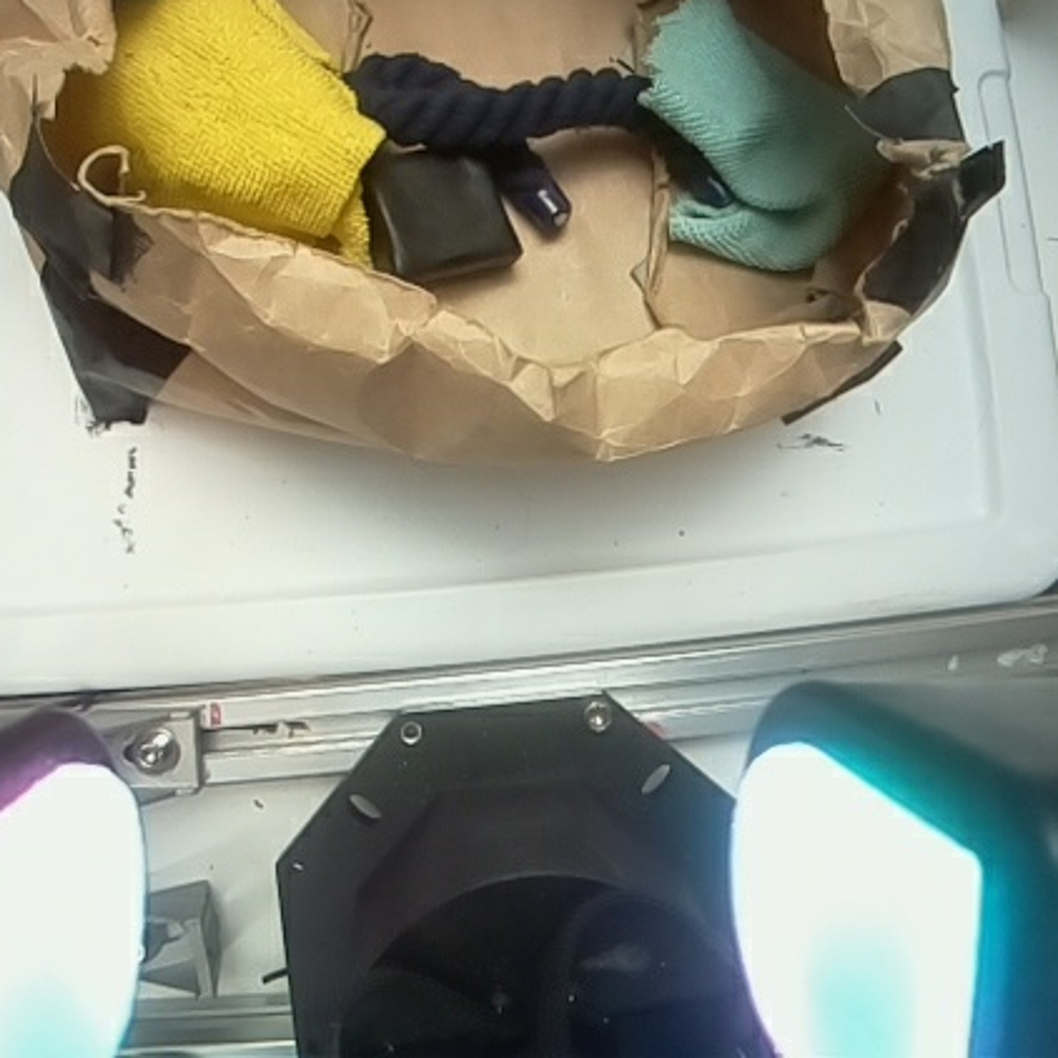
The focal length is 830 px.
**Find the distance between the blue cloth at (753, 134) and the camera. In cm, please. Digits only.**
26.0

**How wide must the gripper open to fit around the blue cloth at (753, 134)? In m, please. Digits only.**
0.079

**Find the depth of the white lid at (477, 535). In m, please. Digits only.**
0.274

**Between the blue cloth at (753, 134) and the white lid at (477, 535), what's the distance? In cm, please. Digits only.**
15.7

